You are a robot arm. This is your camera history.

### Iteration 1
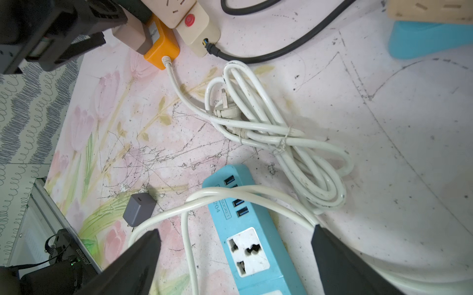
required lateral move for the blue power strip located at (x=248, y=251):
right
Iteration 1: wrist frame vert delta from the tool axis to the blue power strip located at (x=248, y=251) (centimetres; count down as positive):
7

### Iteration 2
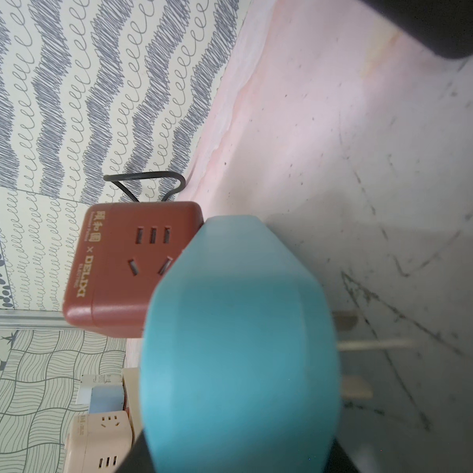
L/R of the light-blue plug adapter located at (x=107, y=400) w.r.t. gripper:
left
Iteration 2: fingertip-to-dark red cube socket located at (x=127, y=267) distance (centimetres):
6

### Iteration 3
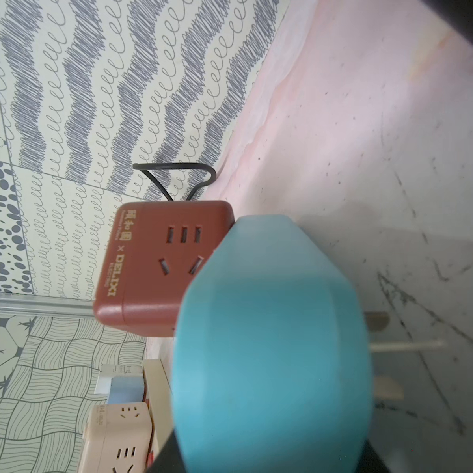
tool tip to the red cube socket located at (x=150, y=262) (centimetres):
6
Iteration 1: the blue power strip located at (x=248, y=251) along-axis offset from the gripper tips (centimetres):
4
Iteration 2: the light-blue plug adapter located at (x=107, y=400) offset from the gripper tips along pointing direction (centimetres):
16

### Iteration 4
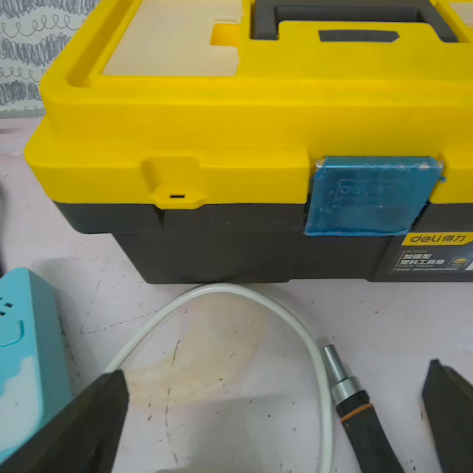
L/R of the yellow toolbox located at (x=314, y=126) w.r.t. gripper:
right
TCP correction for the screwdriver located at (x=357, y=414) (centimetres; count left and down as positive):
[-6, 13]
